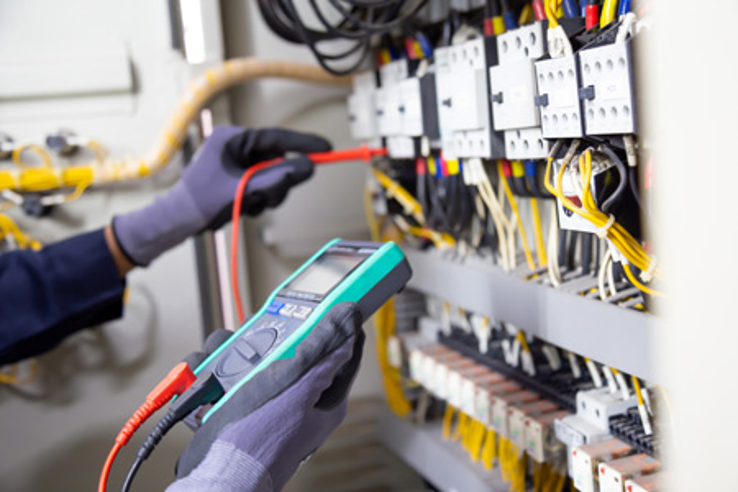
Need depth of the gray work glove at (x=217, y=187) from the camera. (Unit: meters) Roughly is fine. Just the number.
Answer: 1.07
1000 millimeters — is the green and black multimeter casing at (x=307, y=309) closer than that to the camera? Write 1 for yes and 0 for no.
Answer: 1
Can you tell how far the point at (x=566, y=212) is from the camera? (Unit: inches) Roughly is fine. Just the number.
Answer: 34
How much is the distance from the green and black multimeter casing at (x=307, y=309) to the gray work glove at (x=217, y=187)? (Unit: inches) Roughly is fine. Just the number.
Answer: 11
